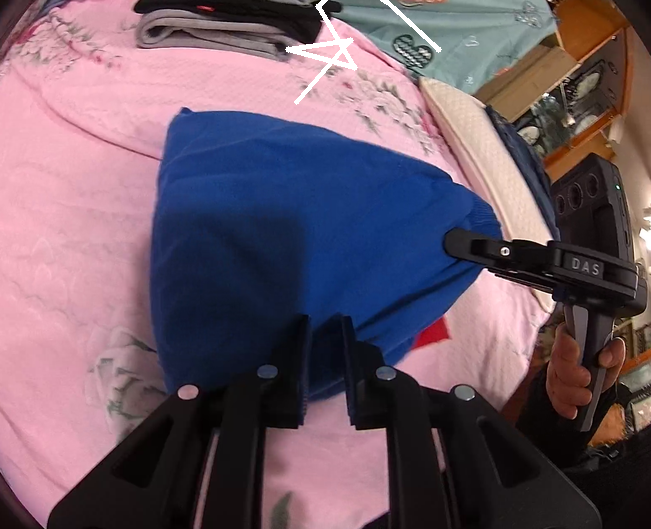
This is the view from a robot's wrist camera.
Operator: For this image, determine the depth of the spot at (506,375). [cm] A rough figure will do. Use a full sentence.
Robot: The spot at (506,375) lies at roughly 25 cm from the camera.
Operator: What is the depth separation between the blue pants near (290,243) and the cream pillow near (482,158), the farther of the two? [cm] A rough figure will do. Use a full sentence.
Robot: Seen from the camera, the cream pillow near (482,158) lies further off than the blue pants near (290,243) by about 38 cm.
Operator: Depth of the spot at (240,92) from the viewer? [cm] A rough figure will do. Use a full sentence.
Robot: In this image, the depth of the spot at (240,92) is roughly 23 cm.
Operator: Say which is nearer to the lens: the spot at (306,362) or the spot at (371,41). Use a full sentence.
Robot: Weighing the spot at (306,362) against the spot at (371,41) for camera distance, the nearer is the spot at (306,362).
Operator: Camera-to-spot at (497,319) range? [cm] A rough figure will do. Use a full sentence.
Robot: The z-distance from the camera to the spot at (497,319) is 30 cm.
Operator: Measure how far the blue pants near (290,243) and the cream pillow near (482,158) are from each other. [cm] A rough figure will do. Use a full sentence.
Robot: The cream pillow near (482,158) lies at a distance from the blue pants near (290,243) of about 60 cm.
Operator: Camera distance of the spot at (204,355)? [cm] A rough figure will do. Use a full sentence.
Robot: The spot at (204,355) appears at a camera distance of 10 cm.
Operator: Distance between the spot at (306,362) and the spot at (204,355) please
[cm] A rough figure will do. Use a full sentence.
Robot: A string stretched from the spot at (306,362) to the spot at (204,355) would measure 5 cm.
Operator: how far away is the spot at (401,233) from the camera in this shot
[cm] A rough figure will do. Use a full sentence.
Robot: The distance between the lens and the spot at (401,233) is 14 cm.
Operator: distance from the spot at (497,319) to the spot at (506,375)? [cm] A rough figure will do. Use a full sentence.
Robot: As the crow flies, the spot at (497,319) to the spot at (506,375) is 8 cm.
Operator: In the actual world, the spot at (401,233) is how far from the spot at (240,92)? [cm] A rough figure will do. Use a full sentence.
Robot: The 3D distance between the spot at (401,233) and the spot at (240,92) comes to 24 cm.
